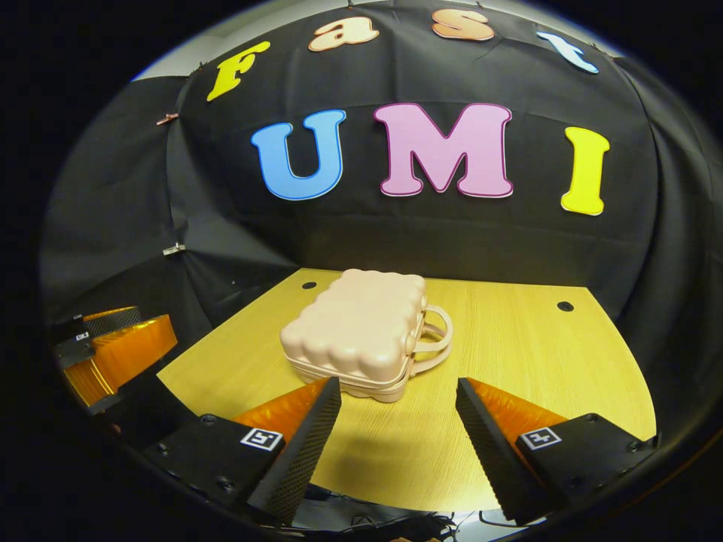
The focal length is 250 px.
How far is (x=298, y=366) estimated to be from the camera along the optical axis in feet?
1.29

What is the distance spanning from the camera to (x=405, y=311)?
40.8cm

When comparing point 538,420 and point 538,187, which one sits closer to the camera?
point 538,420

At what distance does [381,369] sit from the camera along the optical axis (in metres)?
0.32

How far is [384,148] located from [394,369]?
23.35 inches

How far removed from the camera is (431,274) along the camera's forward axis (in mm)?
768

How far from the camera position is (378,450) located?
0.27 m

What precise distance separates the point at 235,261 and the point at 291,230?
0.29 metres

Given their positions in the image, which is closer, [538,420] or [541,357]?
[538,420]

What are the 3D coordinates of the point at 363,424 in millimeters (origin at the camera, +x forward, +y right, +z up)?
(326, -6, -288)

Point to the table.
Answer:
(549, 361)

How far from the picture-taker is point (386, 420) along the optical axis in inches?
12.92

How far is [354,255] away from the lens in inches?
32.27

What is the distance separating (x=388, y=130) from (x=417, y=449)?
0.78 meters

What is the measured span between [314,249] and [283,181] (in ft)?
0.97

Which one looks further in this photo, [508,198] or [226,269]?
[226,269]

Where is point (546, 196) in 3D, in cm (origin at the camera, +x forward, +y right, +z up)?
(49.0, 49.9, 24.2)

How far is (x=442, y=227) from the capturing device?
65.7 cm
